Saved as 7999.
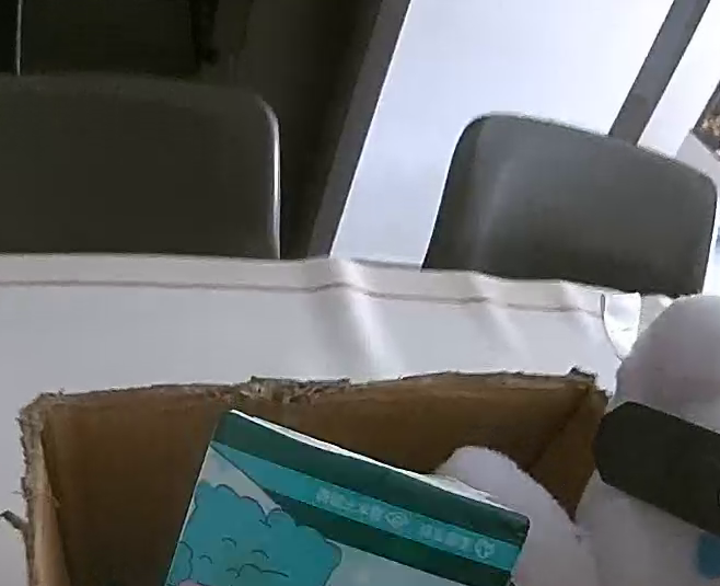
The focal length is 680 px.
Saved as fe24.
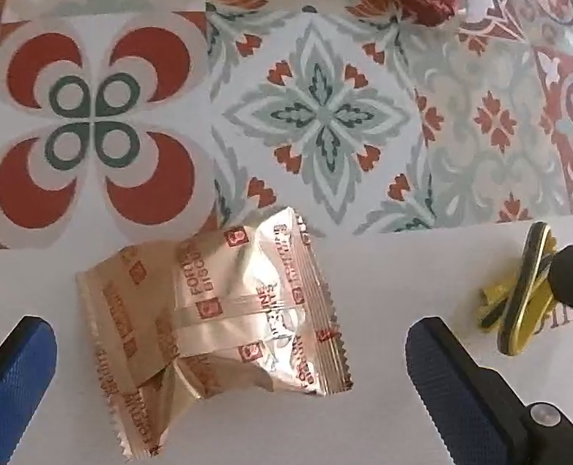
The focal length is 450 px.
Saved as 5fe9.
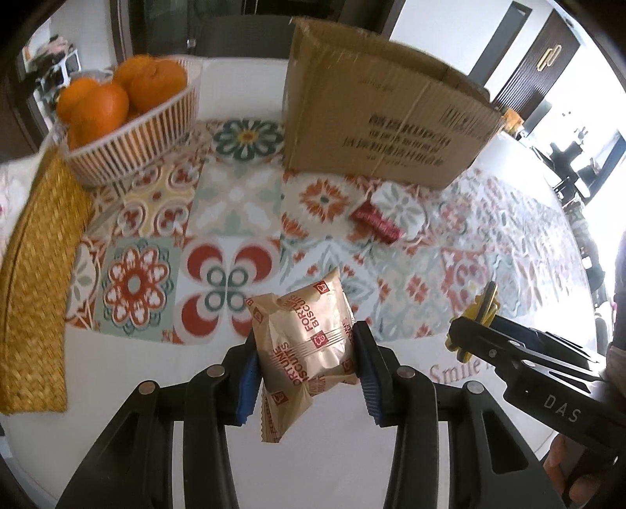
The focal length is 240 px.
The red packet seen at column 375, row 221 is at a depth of 23.1cm.
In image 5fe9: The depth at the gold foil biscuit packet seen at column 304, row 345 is 8.8cm.
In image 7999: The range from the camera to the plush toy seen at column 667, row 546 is 12.0cm.
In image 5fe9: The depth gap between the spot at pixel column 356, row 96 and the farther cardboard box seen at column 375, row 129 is 3.7cm.
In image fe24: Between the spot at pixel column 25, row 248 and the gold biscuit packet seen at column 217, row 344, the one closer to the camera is the gold biscuit packet seen at column 217, row 344.
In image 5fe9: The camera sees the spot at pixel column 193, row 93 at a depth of 21.0cm.
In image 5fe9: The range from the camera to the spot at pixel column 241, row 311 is 19.1cm.
